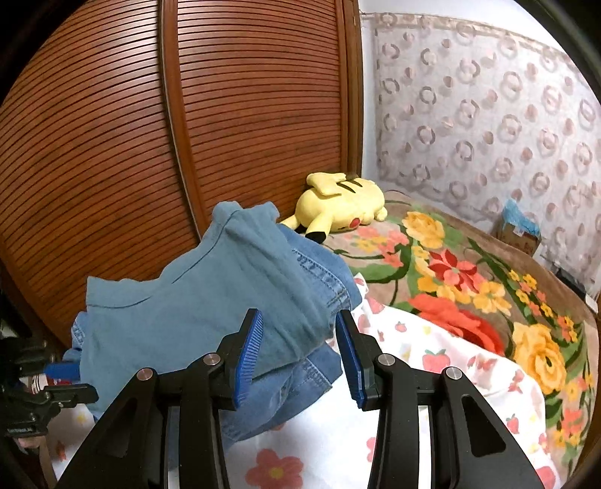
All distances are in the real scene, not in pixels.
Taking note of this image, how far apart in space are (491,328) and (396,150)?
66.19 inches

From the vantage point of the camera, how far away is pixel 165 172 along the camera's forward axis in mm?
581

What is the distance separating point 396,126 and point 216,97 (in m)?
1.612

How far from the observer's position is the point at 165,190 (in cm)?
60.5

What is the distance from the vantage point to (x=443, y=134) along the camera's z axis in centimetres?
135.4

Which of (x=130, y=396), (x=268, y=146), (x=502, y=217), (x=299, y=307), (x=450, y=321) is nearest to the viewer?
(x=130, y=396)

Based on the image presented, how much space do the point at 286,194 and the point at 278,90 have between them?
0.407 metres

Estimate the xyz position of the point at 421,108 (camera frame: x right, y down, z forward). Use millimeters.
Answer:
(908, -1125, 1377)

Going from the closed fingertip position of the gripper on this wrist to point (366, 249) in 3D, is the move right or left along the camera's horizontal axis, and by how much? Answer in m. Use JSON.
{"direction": "right", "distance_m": 0.210}

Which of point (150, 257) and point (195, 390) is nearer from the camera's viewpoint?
point (195, 390)

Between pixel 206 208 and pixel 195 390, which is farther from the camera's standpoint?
pixel 206 208

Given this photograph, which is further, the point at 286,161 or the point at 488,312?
the point at 286,161

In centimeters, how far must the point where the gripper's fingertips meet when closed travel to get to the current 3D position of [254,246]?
7.5

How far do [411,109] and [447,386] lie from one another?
1.991 meters

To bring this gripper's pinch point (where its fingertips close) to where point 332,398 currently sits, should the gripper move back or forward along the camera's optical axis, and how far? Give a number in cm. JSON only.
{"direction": "forward", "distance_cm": 9.0}

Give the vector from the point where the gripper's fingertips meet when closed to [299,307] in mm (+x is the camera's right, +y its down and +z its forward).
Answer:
(-2, -4, 20)

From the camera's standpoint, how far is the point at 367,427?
189 millimetres

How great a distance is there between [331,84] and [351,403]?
1.056 meters

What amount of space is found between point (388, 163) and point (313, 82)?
1340 mm

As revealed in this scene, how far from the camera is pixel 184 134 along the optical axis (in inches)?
21.57

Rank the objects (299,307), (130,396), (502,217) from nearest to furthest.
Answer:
(130,396) → (299,307) → (502,217)

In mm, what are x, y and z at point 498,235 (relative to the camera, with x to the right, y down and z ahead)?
(1285, -133, 1151)

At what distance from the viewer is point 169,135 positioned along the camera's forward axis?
537 millimetres

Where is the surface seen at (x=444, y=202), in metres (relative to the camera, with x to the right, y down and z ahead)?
(1.127, -0.420, 1.604)

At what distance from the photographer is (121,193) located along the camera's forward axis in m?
0.503

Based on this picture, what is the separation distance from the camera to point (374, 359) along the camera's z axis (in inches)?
3.51

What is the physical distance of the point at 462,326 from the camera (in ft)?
1.718
